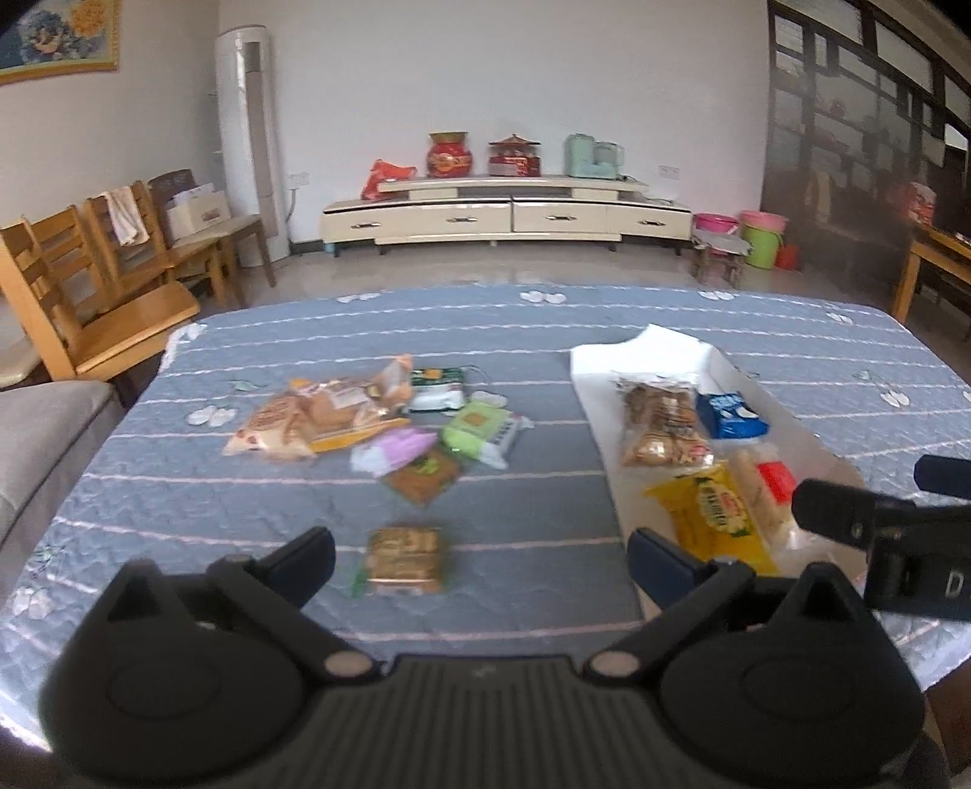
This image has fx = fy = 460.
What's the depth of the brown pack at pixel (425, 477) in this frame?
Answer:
Somewhere near 321 mm.
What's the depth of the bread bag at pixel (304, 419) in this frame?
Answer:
Somewhere near 338 mm.
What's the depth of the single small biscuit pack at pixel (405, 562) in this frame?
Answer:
Somewhere near 258 mm.
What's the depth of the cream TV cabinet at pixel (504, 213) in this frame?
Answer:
Somewhere near 2339 mm.
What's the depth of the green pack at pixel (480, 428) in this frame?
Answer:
Somewhere near 353 mm.
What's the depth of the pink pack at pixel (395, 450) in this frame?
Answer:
Somewhere near 311 mm.
